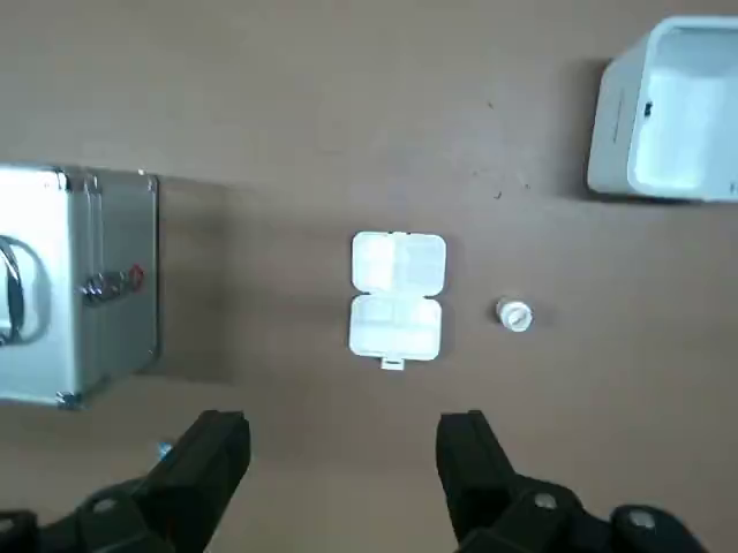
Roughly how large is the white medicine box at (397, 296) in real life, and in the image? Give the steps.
True span ≈ 16.3 cm
Edges: (395, 369), (399, 233)
Apparent span = √((399 - 395)² + (369 - 233)²) = 136 px
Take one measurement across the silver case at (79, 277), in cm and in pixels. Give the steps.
True span ≈ 24.1 cm
Edges: (79, 168), (79, 406)
Apparent span = 406 - 168 = 238 px
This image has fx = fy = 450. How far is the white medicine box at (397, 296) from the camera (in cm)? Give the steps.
Distance from the camera = focal length × true span / apparent span = 450 × 16.3 / 136 = 53.9 cm
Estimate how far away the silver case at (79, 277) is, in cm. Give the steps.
Distance from the camera = focal length × true span / apparent span = 450 × 24.1 / 238 = 45.6 cm
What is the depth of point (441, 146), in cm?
52.2
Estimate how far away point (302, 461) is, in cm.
61.5
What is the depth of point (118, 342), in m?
0.51
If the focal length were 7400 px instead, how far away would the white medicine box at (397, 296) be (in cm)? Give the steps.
Distance from the camera = focal length × true span / apparent span = 7400 × 16.3 / 136 = 886.9 cm
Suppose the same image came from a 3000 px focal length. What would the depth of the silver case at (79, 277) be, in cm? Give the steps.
Distance from the camera = focal length × true span / apparent span = 3000 × 24.1 / 238 = 303.8 cm
